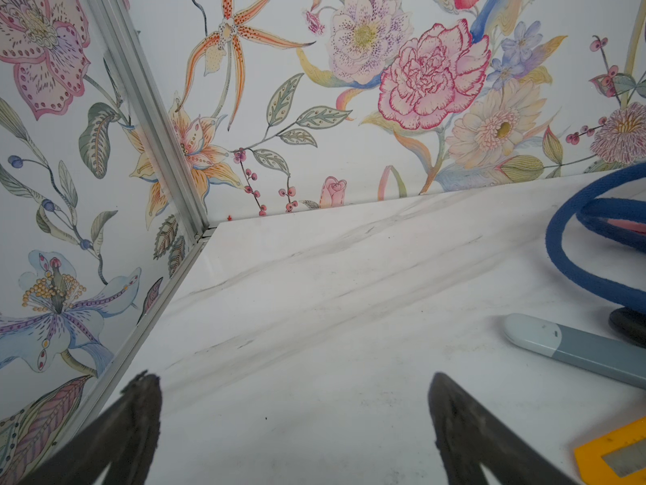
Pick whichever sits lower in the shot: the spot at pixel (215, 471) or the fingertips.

the spot at pixel (215, 471)

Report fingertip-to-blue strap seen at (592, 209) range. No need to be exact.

32 centimeters

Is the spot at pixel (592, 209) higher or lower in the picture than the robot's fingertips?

higher

